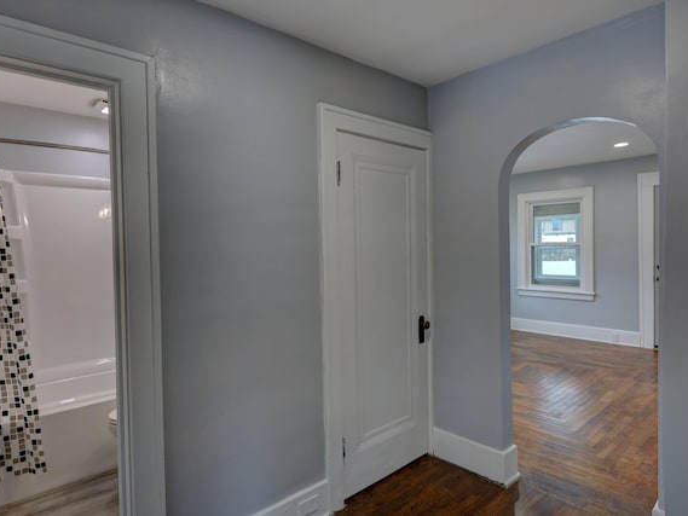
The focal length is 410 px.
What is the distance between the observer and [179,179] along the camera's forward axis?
1605 millimetres

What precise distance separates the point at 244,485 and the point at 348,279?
1.07 metres

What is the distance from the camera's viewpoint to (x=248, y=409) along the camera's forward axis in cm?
181

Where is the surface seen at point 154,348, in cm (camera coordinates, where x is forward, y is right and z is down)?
(152, -70, 34)

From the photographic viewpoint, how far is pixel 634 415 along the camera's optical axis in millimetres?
3138

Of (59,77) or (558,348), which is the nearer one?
(59,77)

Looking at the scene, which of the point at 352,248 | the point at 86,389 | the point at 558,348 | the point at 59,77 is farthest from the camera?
the point at 558,348

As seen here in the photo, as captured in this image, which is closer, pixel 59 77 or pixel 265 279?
pixel 59 77

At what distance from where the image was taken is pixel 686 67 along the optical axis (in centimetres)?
136

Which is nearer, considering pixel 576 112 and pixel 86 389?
pixel 576 112

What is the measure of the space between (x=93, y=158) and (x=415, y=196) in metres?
2.46

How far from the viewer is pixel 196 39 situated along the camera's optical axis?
64.8 inches

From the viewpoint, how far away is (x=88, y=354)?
314cm

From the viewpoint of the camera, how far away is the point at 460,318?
2.48 meters

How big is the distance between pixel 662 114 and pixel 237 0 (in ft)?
6.02

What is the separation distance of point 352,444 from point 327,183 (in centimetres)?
141

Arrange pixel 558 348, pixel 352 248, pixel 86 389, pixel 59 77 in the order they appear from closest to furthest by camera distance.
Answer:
pixel 59 77 → pixel 352 248 → pixel 86 389 → pixel 558 348

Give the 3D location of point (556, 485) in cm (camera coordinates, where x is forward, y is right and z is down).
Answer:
(227, 120, 128)

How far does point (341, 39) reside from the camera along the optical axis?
1.96 m

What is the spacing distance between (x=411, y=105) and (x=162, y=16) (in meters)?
1.46

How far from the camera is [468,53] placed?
2130 mm

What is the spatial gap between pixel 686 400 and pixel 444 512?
1249mm

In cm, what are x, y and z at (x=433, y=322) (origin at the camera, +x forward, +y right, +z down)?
(261, 58, 41)
